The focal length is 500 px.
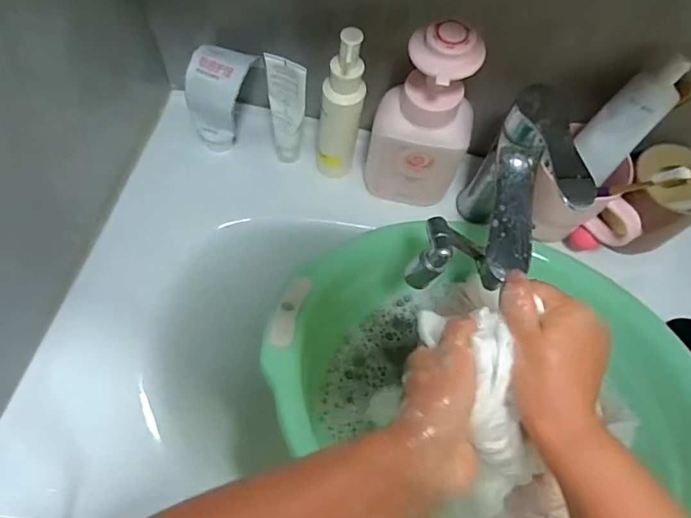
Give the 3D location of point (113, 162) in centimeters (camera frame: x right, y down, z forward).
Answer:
(-24.7, -10.3, 51.6)

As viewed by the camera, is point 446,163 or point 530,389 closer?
point 530,389

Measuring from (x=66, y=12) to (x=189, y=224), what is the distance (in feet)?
0.780

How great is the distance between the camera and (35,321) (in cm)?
45.7

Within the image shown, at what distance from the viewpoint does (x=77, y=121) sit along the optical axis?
17.65 inches

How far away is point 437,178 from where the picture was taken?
1.692 ft

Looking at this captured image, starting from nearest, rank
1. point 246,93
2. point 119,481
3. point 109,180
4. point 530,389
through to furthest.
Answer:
point 530,389 → point 119,481 → point 109,180 → point 246,93

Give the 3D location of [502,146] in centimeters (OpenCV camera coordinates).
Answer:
(13.8, -10.0, 45.6)

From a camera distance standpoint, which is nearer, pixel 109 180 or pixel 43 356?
pixel 43 356

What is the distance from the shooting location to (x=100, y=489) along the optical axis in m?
0.437

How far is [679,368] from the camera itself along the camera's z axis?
1.528 feet

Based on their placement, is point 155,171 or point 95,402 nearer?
point 95,402

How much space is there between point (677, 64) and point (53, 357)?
0.597 meters

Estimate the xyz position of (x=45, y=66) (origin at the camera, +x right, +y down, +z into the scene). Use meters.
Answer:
(-0.249, -0.159, 0.398)

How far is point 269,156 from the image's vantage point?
0.605 m

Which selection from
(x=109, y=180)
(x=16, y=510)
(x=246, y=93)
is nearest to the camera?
(x=16, y=510)

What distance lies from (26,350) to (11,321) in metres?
0.036

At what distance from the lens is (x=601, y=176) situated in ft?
1.592

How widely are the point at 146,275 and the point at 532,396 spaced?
1.315 feet

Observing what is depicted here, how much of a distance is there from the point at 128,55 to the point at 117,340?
0.297m

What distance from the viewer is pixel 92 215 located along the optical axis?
494 mm

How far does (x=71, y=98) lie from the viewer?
0.437 metres

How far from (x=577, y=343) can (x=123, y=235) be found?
0.438 metres
